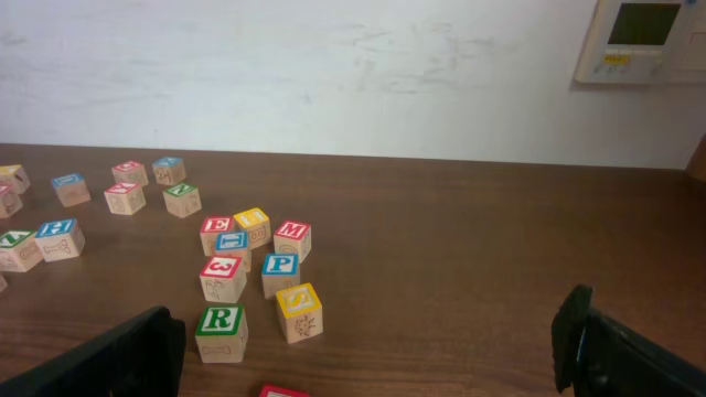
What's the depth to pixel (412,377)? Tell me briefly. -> Around 10.5 inches.
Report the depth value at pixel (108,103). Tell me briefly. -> Maybe 23.5 inches.
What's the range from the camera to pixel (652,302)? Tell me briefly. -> Maybe 13.4 inches.
